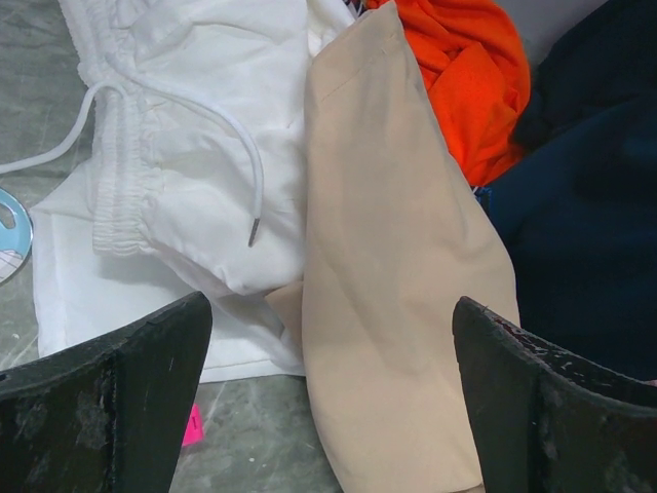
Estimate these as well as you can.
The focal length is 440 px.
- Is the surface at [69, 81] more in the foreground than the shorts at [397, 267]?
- No
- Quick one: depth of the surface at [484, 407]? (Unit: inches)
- Around 4.4 inches
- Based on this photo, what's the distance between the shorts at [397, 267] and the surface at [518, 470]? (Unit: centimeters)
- Around 21.9 centimeters
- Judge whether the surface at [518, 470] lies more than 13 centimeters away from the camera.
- No
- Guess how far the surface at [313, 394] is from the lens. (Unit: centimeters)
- Around 29.0 centimeters
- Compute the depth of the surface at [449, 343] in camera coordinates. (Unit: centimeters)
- Around 33.9 centimeters
